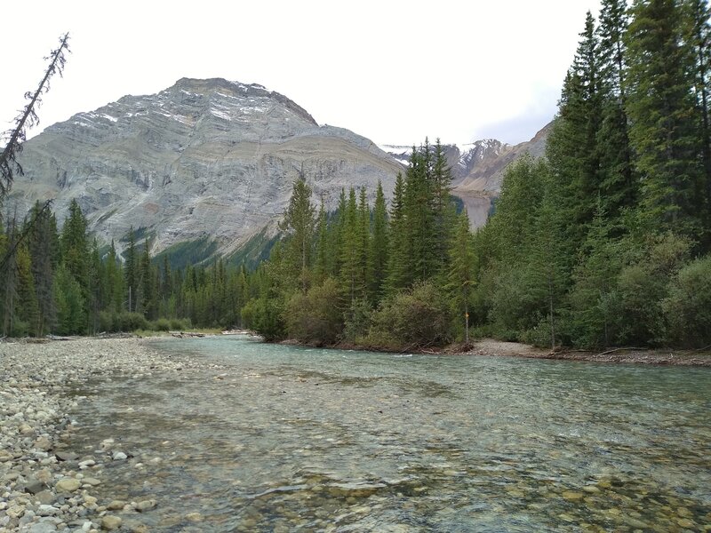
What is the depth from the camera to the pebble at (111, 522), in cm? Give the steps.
Opposite edges: (100, 522), (122, 522)
Actual span across the line of sight ~ 27.4 cm
Span in the image = 122 - 100 = 22 px
Focal length ~ 450 px
Distance = focal length * actual span / span in the image = 450 * 27.4 / 22 = 560.5 cm
